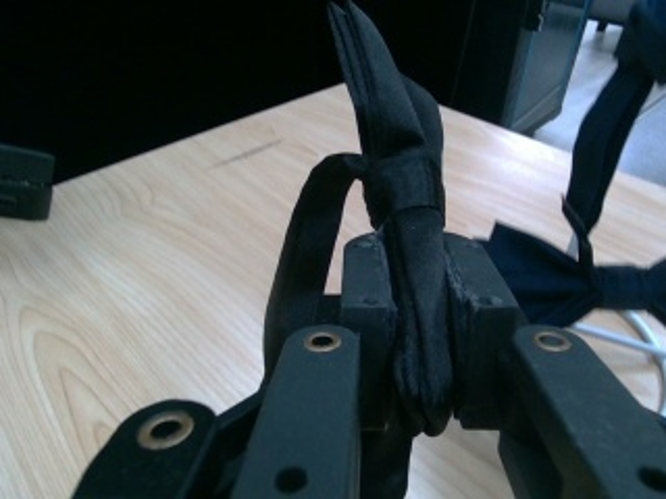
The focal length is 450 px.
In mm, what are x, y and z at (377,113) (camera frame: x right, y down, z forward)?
(10, -29, 97)

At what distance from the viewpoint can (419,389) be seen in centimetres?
7.7

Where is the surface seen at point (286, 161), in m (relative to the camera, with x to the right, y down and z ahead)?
(-0.045, -0.087, 0.452)

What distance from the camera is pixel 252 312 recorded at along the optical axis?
11.85 inches

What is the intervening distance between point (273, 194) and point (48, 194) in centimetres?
16.5

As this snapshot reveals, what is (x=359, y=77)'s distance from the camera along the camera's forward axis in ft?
0.32

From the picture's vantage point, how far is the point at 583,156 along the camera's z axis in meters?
0.14

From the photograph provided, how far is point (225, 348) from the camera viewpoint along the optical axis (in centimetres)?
28.1

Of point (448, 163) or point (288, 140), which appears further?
point (288, 140)

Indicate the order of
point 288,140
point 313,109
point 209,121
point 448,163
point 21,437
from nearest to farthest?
point 21,437 < point 448,163 < point 288,140 < point 313,109 < point 209,121

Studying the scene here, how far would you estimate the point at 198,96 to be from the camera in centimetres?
106.7

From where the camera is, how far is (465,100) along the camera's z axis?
1.41 metres

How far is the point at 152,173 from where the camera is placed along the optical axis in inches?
17.39

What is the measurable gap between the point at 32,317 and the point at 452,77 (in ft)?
4.17

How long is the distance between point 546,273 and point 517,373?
0.11 metres

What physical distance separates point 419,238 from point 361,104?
0.106 ft

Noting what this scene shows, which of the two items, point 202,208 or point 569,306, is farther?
point 202,208
